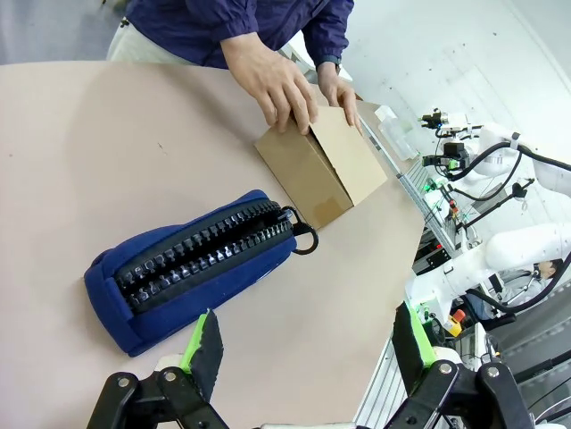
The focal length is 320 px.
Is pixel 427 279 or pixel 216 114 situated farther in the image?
pixel 427 279

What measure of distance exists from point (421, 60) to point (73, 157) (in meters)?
3.37

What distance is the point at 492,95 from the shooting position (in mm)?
2597

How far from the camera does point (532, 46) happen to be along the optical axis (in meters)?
2.20

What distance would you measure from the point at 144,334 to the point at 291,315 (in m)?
0.22

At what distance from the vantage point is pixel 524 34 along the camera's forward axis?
7.195 ft

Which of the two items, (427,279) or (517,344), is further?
(517,344)

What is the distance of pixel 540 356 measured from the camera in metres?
2.36

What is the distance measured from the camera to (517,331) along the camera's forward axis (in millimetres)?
2714

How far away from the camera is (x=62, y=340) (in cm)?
19.6

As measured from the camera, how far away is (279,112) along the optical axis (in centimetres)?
45.9

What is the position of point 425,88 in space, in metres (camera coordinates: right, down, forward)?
(1.419, -1.326, 2.903)

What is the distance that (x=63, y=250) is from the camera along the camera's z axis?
0.770 ft

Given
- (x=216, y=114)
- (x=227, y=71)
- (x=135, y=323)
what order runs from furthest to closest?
(x=227, y=71) → (x=216, y=114) → (x=135, y=323)

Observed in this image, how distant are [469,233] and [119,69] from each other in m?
2.52

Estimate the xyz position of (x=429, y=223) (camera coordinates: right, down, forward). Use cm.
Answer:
(89.7, 2.7, 188.4)

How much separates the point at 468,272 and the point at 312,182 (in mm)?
658
